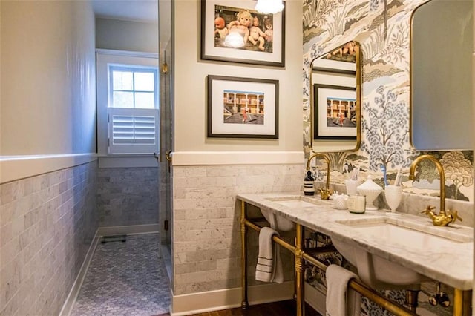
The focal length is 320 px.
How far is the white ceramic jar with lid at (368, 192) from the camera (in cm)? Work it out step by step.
Edge pixels: (357, 187), (377, 208)
Physical size ≈ 15.6 cm
Size in pixels = √((377 - 357)² + (208 - 187)²) = 29 px
Depth = focal length · physical size / size in pixels = 320 · 15.6 / 29 = 172.1 cm
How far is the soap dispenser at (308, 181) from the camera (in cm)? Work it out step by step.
Edge pixels: (309, 169), (309, 195)
Physical size ≈ 18.1 cm
Size in pixels = 195 - 169 = 26 px
Depth = focal length · physical size / size in pixels = 320 · 18.1 / 26 = 222.8 cm
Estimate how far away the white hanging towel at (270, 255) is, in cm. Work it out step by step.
Edge pixels: (271, 228), (266, 282)
Physical size ≈ 32.3 cm
Size in pixels = √((271 - 266)² + (282 - 228)²) = 54 px
Depth = focal length · physical size / size in pixels = 320 · 32.3 / 54 = 191.4 cm
